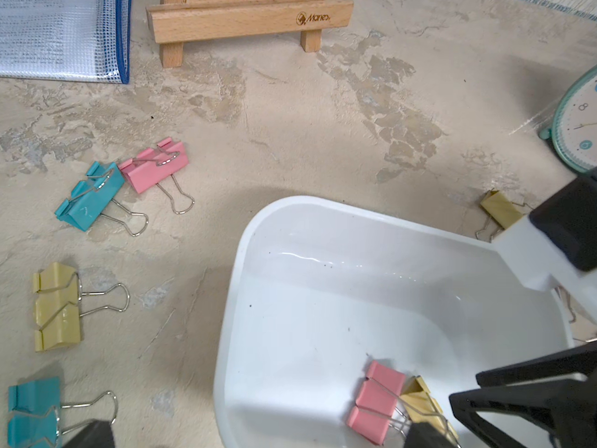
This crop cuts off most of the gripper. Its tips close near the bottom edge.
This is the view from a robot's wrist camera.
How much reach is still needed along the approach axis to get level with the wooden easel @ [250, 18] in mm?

248

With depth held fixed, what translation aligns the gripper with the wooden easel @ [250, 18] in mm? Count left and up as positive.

[11, 140]

